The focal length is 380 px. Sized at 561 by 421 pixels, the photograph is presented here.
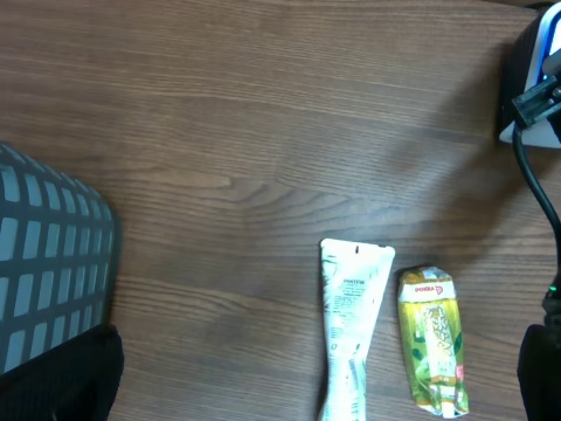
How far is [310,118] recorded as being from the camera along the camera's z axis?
425 mm

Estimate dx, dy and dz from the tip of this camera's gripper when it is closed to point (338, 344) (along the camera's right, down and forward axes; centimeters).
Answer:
(4.9, 9.6, 26.9)

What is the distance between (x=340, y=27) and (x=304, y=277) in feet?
0.944

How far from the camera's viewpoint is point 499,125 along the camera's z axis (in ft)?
1.330

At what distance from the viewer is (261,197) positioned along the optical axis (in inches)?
16.59

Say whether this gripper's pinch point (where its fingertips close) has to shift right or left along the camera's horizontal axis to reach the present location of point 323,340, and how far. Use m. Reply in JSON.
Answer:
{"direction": "right", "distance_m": 0.038}

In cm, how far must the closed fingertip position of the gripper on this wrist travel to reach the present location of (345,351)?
29.2

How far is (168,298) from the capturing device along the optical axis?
41.9cm

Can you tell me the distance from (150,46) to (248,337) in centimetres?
34.7

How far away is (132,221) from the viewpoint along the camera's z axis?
431 mm

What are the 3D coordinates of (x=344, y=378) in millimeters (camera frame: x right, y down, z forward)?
(63, 164, 366)

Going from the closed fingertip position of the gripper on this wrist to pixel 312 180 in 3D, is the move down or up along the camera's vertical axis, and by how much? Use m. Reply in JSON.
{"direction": "up", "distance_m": 0.067}

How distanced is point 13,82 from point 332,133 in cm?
36.9

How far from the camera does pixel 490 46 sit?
0.415 metres

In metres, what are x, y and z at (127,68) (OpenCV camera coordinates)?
(-0.173, -0.162, 0.450)

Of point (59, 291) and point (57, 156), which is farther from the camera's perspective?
point (57, 156)

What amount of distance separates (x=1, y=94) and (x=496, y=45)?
0.569 metres

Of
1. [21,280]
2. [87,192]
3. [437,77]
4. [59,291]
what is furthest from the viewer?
[437,77]

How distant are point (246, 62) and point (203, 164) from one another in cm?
12.6

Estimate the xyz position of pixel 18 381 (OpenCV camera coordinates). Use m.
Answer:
(-0.046, 0.030, 0.071)

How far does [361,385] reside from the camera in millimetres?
372

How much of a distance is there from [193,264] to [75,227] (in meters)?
0.131

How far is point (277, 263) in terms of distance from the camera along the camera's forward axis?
413 mm

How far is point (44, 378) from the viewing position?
75mm

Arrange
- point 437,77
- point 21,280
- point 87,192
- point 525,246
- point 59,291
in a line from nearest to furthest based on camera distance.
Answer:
point 21,280, point 59,291, point 87,192, point 525,246, point 437,77

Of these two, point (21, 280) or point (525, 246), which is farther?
point (525, 246)

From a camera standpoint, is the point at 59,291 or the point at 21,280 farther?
the point at 59,291
